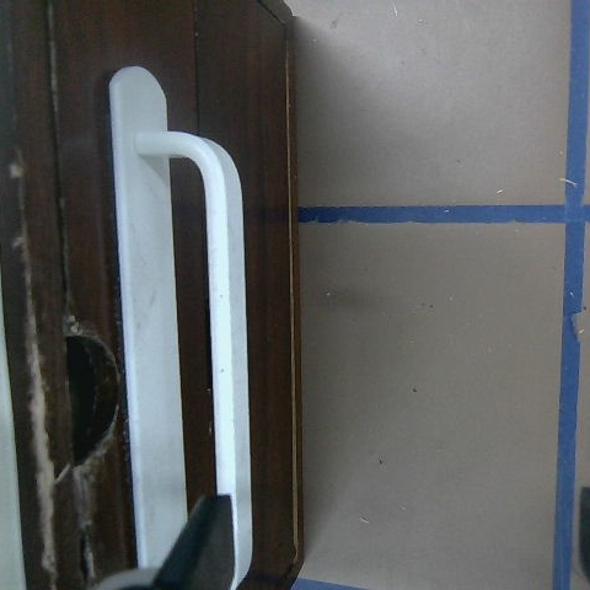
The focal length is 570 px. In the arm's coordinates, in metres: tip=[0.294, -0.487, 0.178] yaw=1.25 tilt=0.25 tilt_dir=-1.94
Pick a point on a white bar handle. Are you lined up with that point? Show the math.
White bar handle: pixel (225, 344)
Spot straight below the gripper: (456, 369)
Error right in the picture ~ -0.061 m
Error up in the picture ~ 0.041 m
Picture right, in the arm's axes = (cos(yaw), sin(yaw)) = (cos(1.25), sin(1.25)) = (0.315, 0.949)
Picture up, in the arm's axes = (-sin(yaw), cos(yaw)) = (-0.949, 0.315)
Move = error right * picture right + error up * picture up = -0.061 * (0.315, 0.949) + 0.041 * (-0.949, 0.315) = (-0.058, -0.045) m
New position = tip + move = (0.294, -0.487) + (-0.058, -0.045) = (0.236, -0.532) m
Distance to move = sqrt((-0.058)**2 + (-0.045)**2) = 0.073 m
Lined up (within 0.02 m)? 0.073 >= 0.02, so no
